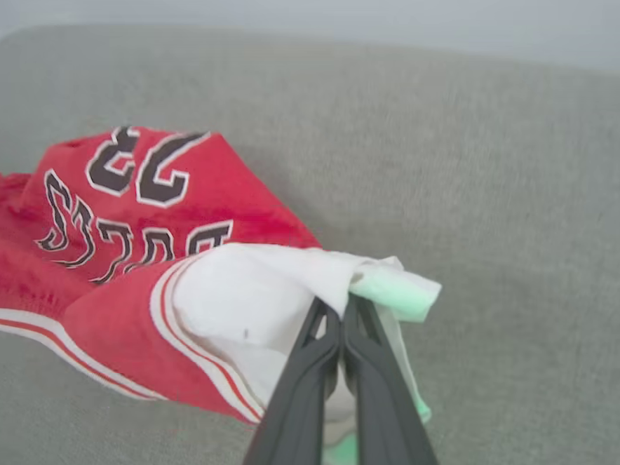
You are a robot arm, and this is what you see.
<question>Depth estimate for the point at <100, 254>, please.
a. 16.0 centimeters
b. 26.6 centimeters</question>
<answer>b</answer>
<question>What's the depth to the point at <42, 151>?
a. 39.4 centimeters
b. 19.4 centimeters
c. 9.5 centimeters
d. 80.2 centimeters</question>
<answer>a</answer>
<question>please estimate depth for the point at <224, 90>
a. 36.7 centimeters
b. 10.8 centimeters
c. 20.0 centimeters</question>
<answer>a</answer>
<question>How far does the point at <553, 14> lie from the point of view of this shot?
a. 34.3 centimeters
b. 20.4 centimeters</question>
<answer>a</answer>
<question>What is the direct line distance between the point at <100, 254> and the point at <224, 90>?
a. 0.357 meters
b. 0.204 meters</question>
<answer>b</answer>
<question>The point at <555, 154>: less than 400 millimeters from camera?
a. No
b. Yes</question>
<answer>b</answer>
